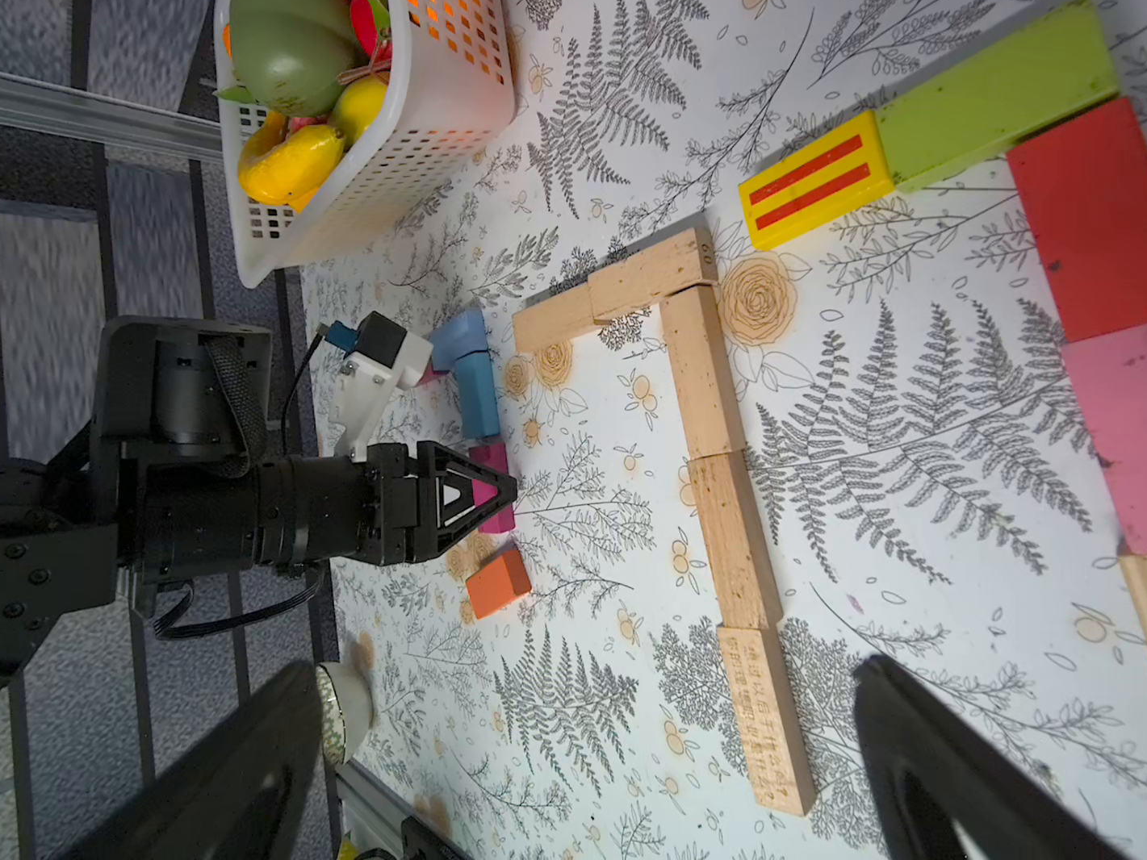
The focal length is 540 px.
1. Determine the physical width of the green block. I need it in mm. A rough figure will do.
32
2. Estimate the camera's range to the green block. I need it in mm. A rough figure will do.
168
